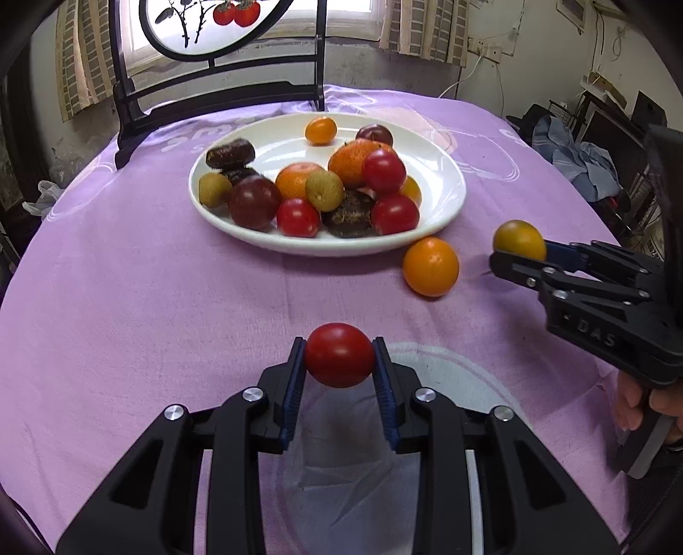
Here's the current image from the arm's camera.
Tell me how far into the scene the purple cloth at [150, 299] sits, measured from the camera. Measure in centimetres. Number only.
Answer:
15.5
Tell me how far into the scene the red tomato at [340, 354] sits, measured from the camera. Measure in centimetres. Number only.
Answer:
10.1
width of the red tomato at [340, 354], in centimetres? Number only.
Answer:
2.9
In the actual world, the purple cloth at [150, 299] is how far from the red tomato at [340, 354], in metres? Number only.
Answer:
0.148
